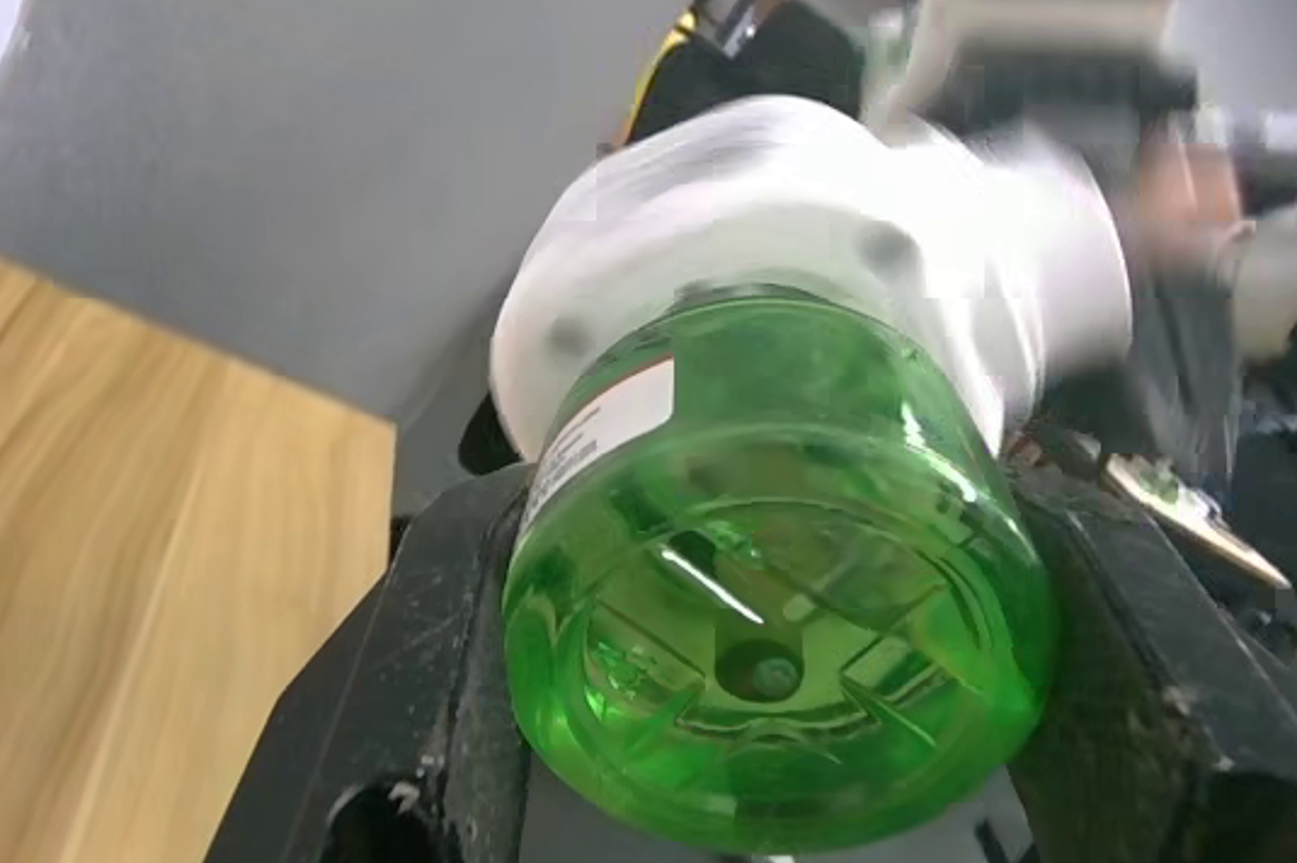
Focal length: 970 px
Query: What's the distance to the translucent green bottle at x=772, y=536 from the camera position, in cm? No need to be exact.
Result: 7 cm.
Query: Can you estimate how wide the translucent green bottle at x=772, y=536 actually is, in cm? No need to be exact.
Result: 4 cm.
